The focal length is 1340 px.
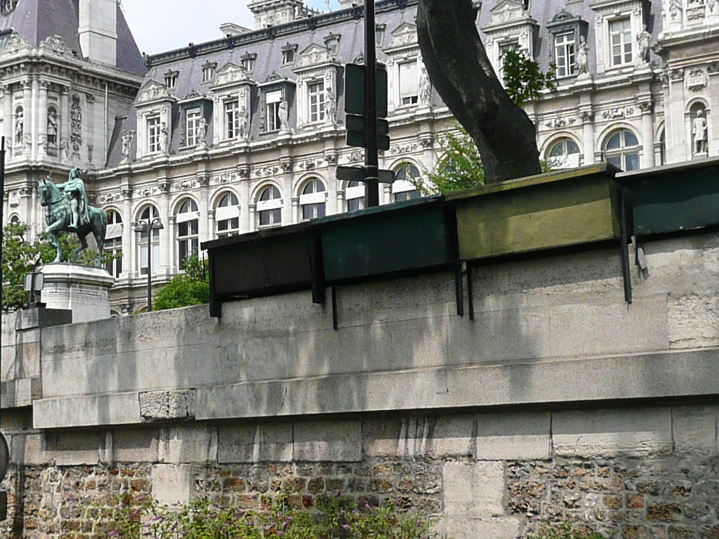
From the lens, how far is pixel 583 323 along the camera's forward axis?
970 cm

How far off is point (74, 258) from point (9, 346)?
12.0 meters

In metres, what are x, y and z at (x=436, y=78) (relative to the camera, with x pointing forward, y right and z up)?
(12.57, 0.72, 1.79)

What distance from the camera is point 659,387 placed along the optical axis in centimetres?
919

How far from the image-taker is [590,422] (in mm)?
9694

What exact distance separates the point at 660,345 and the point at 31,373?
8.05m

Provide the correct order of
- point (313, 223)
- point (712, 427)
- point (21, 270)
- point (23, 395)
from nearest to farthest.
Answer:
point (712, 427), point (313, 223), point (23, 395), point (21, 270)

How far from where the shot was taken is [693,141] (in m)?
48.0

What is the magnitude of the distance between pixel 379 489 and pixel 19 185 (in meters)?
63.4

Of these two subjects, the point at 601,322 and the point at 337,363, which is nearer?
the point at 601,322

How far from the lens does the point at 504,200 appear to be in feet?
33.2

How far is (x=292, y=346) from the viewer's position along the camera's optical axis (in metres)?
11.7

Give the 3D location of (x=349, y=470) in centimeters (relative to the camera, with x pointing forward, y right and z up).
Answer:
(1128, -9, -170)

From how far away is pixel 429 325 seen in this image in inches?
420

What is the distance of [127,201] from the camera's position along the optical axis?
73.2 meters

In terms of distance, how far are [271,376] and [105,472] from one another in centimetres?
283

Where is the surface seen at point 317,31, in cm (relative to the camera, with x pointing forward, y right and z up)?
(6953, -222, 1242)

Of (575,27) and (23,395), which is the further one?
(575,27)

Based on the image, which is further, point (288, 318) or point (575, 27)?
point (575, 27)

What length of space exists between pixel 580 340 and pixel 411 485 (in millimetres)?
2037

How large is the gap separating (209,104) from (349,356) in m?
61.9

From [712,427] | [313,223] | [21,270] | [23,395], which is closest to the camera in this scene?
[712,427]

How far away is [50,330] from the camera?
47.9 feet
